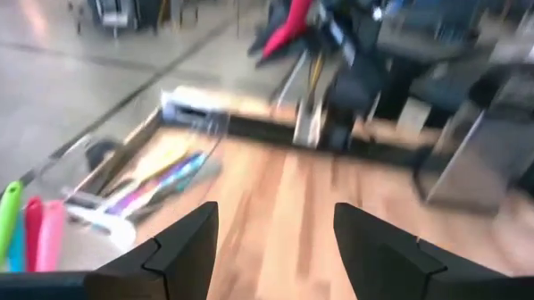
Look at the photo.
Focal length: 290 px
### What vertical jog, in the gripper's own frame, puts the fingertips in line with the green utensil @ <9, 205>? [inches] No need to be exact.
3 inches down.

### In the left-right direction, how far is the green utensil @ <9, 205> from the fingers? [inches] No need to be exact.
10 inches left.

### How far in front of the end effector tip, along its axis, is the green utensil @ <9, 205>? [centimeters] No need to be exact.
Approx. 16 centimeters.

